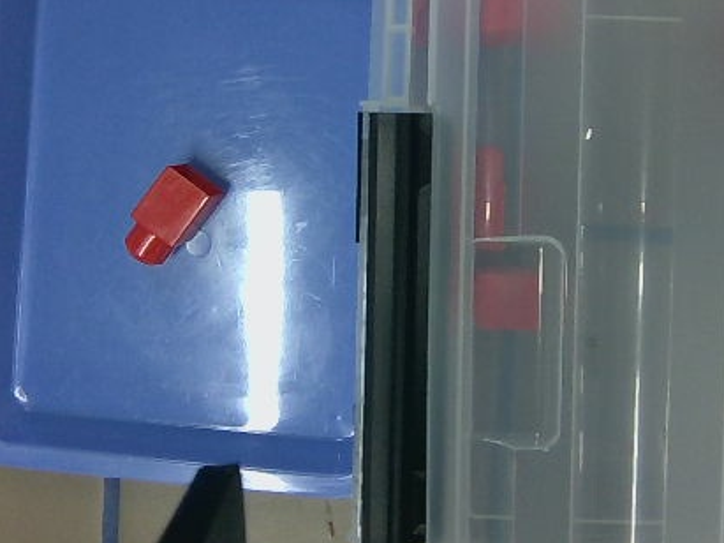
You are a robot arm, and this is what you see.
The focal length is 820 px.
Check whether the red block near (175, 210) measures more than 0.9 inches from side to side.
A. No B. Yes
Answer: B.
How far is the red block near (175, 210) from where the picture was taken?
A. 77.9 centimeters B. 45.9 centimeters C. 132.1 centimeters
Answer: B.
